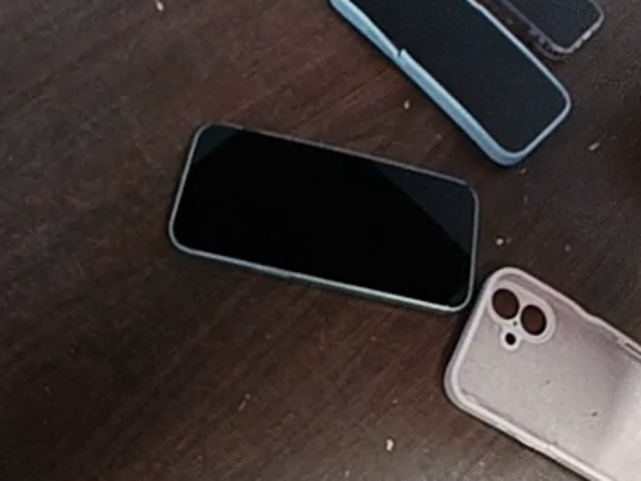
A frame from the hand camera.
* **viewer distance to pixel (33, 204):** 10.8 in
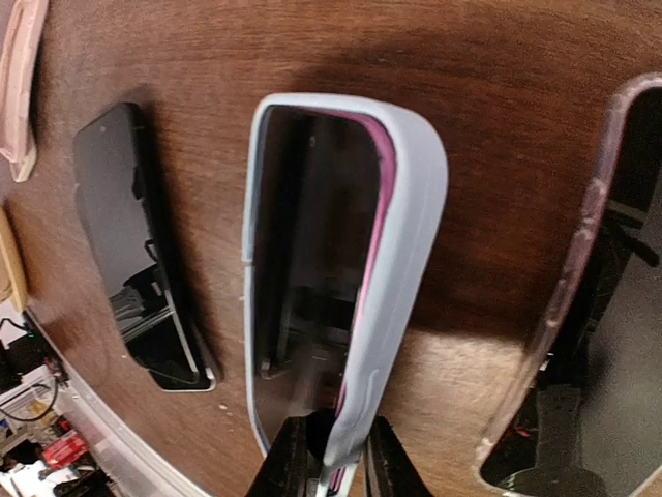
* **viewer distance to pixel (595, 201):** 2.7 in
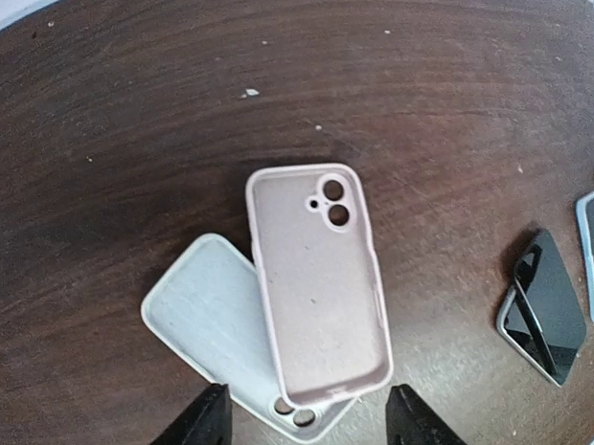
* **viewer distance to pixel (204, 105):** 8.4 in
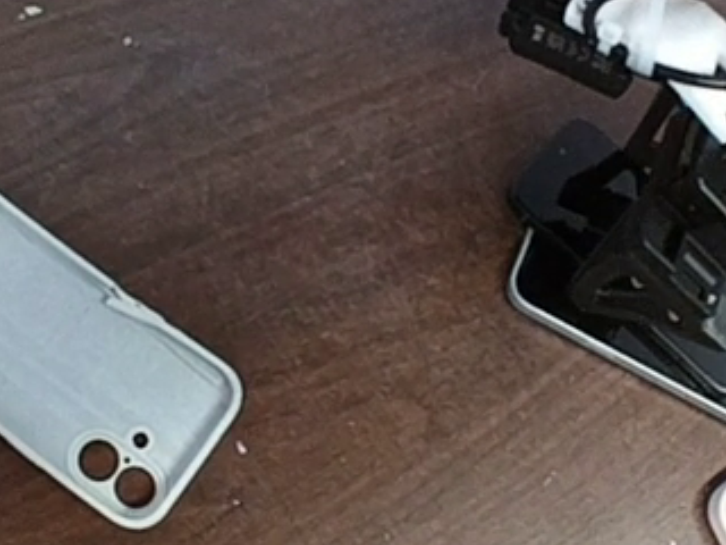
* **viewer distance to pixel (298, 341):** 12.3 in
